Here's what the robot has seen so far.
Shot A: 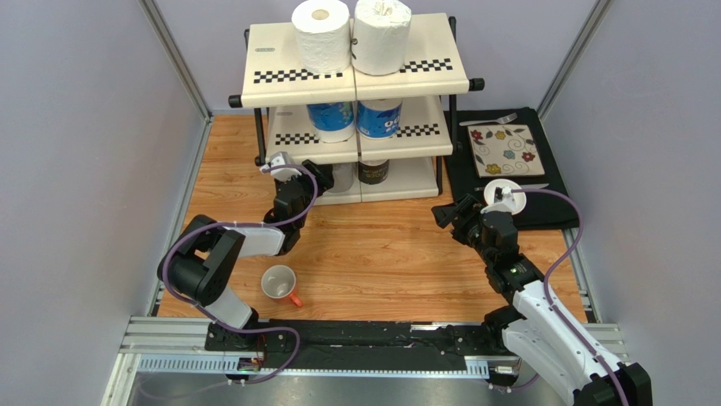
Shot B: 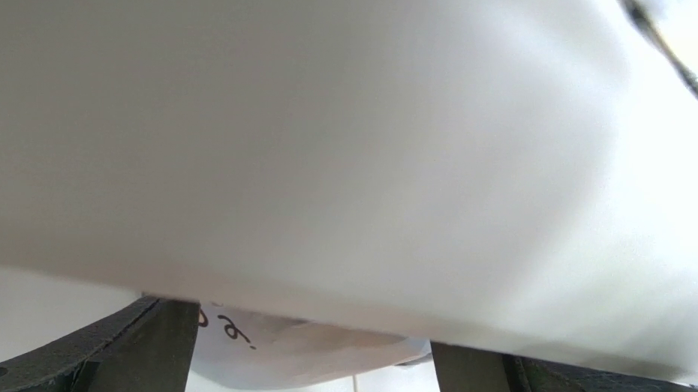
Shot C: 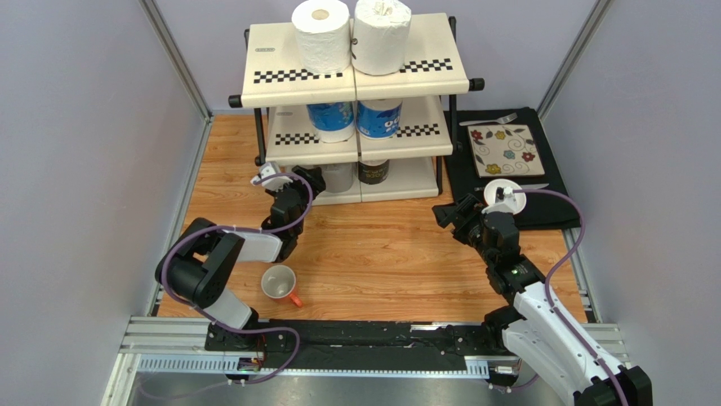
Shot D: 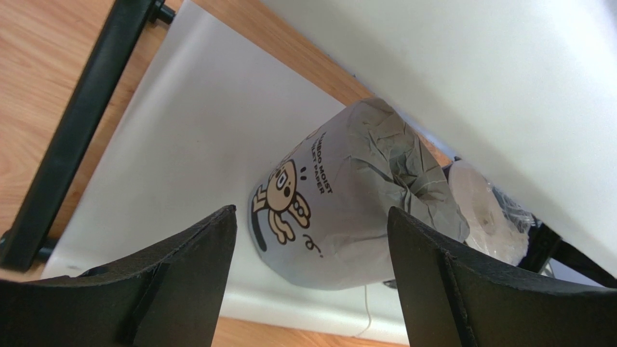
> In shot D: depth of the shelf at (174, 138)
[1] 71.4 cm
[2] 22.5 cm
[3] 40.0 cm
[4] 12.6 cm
2
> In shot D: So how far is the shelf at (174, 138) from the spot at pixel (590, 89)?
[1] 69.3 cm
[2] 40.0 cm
2
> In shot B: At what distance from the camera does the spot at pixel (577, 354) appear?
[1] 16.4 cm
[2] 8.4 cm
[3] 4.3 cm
2
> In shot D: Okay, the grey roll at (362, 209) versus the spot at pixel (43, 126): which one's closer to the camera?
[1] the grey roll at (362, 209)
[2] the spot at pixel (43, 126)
1
